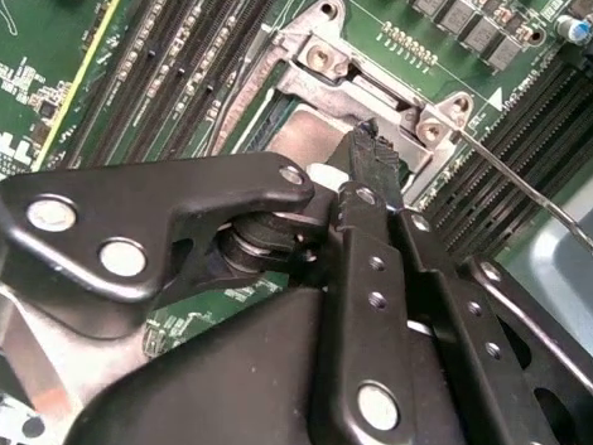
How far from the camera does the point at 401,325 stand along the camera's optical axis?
0.267 ft

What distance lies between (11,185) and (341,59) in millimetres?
109

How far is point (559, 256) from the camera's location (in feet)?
0.62

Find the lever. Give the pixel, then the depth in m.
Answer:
[530,193], 0.183 m

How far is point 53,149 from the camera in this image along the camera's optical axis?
0.17m

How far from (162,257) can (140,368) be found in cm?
1.6

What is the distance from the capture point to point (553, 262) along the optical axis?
190mm

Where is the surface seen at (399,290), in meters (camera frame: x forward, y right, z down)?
(0.090, 0.019, 0.012)

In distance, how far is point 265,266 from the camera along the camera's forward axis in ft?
0.38

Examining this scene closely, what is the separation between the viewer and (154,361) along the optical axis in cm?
6.7

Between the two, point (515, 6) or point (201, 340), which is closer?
point (201, 340)

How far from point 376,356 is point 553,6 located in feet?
0.46

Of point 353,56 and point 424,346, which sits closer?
point 424,346

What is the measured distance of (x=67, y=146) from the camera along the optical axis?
0.17m

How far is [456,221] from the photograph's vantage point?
0.19 meters

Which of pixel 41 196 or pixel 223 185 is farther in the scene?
pixel 223 185

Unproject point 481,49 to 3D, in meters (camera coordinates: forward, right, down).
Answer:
(0.154, 0.060, -0.056)

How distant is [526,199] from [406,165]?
52mm
